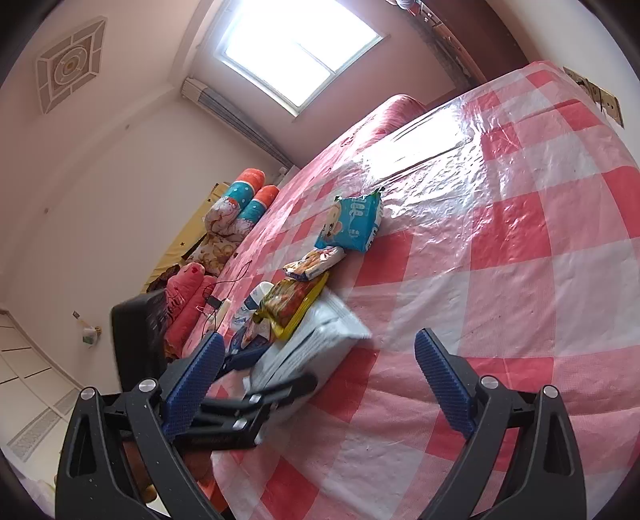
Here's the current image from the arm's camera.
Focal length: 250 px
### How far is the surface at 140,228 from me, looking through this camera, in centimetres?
202.0

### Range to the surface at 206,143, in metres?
2.626

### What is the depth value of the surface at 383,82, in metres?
1.881

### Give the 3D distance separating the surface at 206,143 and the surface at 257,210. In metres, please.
1.484

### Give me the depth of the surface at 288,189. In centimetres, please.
194.3

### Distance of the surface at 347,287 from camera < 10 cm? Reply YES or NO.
NO

